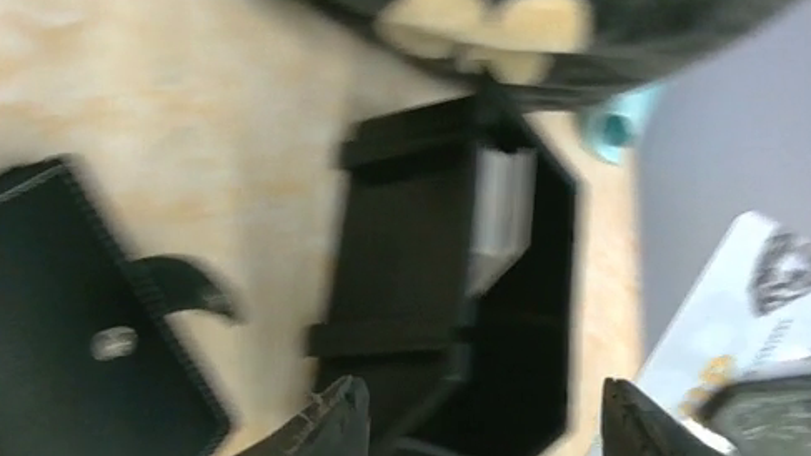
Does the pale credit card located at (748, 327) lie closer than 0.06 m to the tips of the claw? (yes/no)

no

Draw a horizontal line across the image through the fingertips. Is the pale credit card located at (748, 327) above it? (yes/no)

yes

